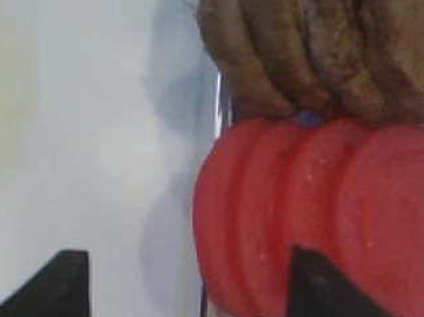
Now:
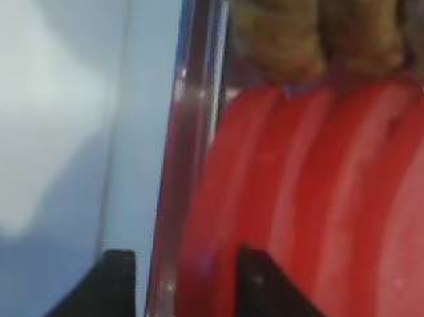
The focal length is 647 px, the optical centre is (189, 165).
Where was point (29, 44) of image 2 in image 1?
[145, 121]
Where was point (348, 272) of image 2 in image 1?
[319, 226]
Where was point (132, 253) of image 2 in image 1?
on the gripper
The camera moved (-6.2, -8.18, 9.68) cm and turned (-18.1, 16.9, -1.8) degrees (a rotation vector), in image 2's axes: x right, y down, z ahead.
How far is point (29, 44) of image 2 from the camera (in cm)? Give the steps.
In image 1: (145, 121)
Lens distortion: small
Without the rotation = (145, 121) rotated by (18.1, -16.9, 1.8) degrees = (-65, -114)
Parallax in y = -114 − 44 = -158 px
Pixels from centre = -114 − 165 = -279 px
Depth = (focal length × move down − pixels from centre × move ahead) / parallax = (647 × (-8.18) − (-279) × 9.68) / (-158) = (-5292.46 − (-2700.72)) / (-158) = -2591.74 / (-158) = 16.4 cm
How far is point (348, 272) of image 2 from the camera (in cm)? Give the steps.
In image 1: (319, 226)
Lens distortion: small
Without the rotation = (319, 226) rotated by (18.1, -16.9, 1.8) degrees = (127, 19)
Parallax in y = 19 − 272 = -253 px
Pixels from centre = 19 − 165 = -146 px
Depth = (focal length × move down − pixels from centre × move ahead) / parallax = (647 × (-8.18) − (-146) × 9.68) / (-253) = (-5292.46 − (-1413.28)) / (-253) = -3879.18 / (-253) = 15.3 cm
